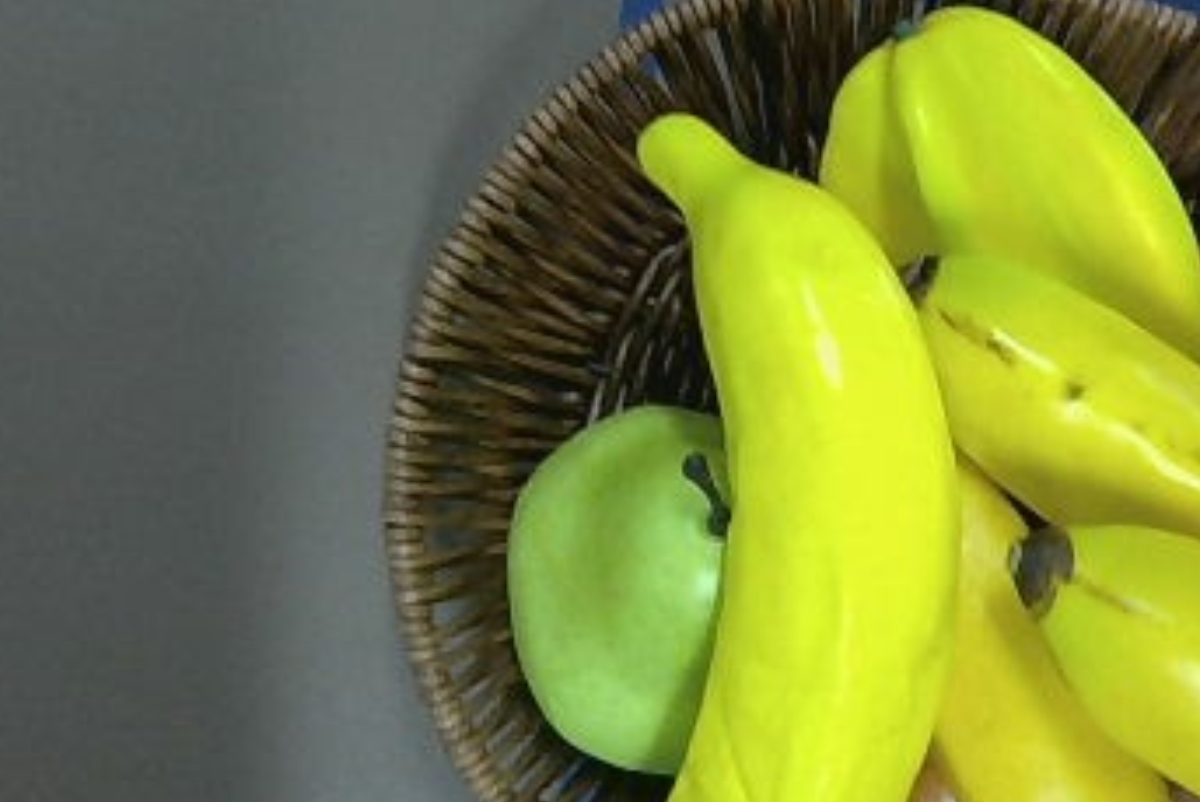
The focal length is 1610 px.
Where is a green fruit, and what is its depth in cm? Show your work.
Position in the image: (617, 520)
Edge pixels: (596, 753), (628, 411)
Size in the image = √((628 − 596)² + (753 − 411)²) = 343 px
Real size ≈ 7.0 cm
Depth = focal length × real size ÷ size in the image = 1610 × 7.0 ÷ 343 = 32.9 cm
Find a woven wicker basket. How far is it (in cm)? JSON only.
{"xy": [558, 299], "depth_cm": 36.9}
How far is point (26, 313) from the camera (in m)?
0.373
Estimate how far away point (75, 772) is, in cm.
37.2
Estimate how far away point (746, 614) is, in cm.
28.9
